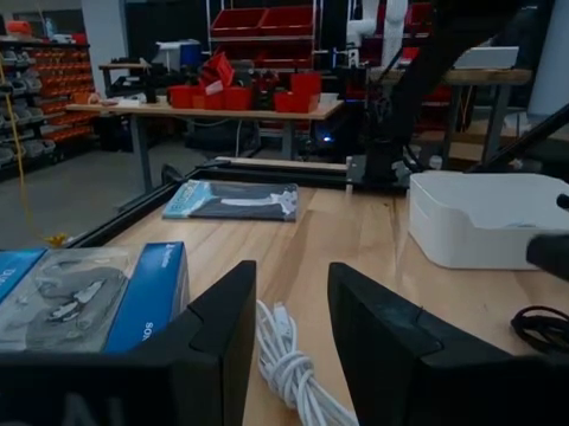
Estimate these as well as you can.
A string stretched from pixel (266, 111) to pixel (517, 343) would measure 2.13 m.
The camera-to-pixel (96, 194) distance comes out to 3.61 m.
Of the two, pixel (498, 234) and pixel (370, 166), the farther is pixel (370, 166).
